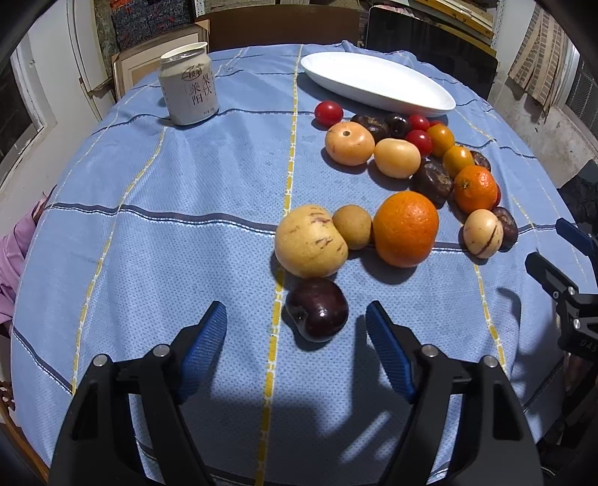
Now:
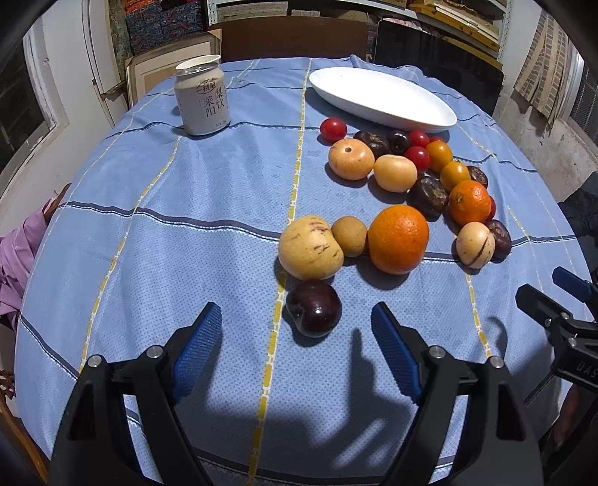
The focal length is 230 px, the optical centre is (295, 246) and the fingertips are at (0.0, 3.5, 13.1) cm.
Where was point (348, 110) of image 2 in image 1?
[344, 93]
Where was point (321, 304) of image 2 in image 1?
[326, 305]
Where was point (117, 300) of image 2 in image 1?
[104, 306]
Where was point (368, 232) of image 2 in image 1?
[373, 222]
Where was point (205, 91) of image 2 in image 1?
[191, 78]
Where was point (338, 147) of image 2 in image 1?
[335, 131]
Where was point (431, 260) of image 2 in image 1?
[438, 250]
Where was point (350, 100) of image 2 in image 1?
[345, 83]
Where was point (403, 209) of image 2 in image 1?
[411, 196]
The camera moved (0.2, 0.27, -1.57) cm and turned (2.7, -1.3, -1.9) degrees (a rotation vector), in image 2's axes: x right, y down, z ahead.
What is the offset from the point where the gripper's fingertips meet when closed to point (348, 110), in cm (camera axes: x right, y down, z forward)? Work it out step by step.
Same point in image 1: (344, 93)
Lens distortion: too large to triangulate
Estimated depth: about 26.0 cm
Right of the camera: about 7.1 cm
Down from the camera: about -18.0 cm
From the fingertips = (right, down, depth) - fingertips = (7.1, -18.0, 26.0) - (0.0, 3.5, 13.1) = (7.1, -21.5, 12.9) cm
Is that point where the fingertips would close? no
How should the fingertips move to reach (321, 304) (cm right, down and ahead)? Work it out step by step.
Same point in image 1: (326, 305)
Lens distortion: small
Corrected for the turn = (326, 305) rotated by (-2.7, 1.3, 1.9) degrees = (330, 318)
Shift in y = 318 - 304 = 14 px
Pixels from centre = 318 - 246 = 72 px
Depth = (focal length * move down - pixels from centre * move ahead) / shift = (230 * 0.27 - 72 * (-1.57)) / 14 = (62.1 - (-113.04)) / 14 = 175.14 / 14 = 12.5 cm
Right of the camera = (x - centre x) * depth / focal length = (321 - 295) * 12.5 / 230 = 1.4 cm
Down from the camera = (y - centre y) * depth / focal length = (304 - 246) * 12.5 / 230 = 3.2 cm
From the fingertips = (right, down, depth) - fingertips = (1.4, 3.2, 12.5) - (0.0, 3.5, 13.1) = (1.4, -0.3, -0.6) cm
Is that point where the fingertips would close? yes
